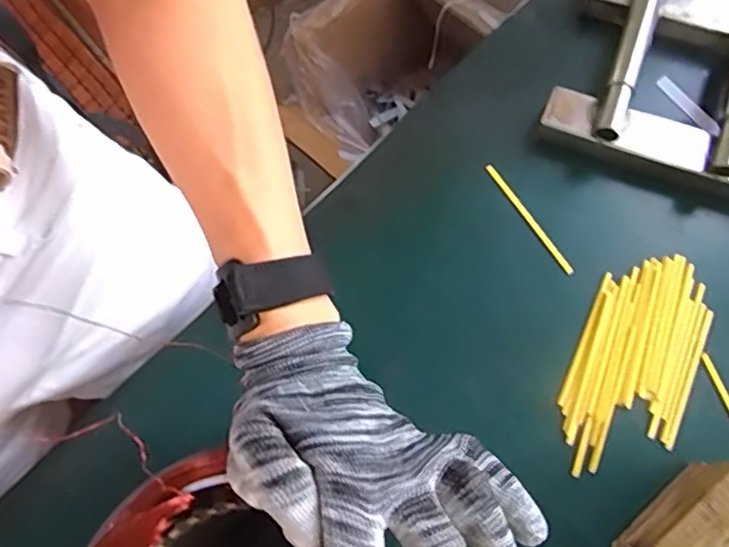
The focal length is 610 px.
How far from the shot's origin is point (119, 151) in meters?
0.47

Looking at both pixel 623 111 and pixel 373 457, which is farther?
pixel 623 111

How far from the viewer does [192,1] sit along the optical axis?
28.0 centimetres

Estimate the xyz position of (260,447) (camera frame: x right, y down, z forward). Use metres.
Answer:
(-0.042, 0.070, 0.248)

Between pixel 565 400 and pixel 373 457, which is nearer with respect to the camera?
pixel 373 457

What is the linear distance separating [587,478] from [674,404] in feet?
0.27

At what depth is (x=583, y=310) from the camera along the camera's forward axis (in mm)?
452

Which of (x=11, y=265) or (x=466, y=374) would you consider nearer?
(x=11, y=265)

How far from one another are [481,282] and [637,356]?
126 millimetres

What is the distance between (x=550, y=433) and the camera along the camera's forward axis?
1.402 feet

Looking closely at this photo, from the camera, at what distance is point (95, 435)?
69.5 cm

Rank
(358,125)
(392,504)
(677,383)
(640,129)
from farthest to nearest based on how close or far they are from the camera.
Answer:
(358,125), (640,129), (677,383), (392,504)

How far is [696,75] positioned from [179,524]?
525 millimetres

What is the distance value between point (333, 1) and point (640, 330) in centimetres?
71.7

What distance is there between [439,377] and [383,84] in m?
0.81

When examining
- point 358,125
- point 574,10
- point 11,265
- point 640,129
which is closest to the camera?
point 11,265

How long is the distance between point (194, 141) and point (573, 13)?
0.40 metres

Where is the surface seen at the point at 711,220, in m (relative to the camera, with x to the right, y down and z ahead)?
(0.280, -0.043, 0.477)

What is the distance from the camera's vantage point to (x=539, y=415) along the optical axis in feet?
1.42

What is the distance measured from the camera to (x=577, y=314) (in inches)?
17.76

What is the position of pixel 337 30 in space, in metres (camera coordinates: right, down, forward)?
(-0.045, -0.418, 1.048)

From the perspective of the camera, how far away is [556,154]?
495 mm

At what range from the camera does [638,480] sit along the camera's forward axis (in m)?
0.41
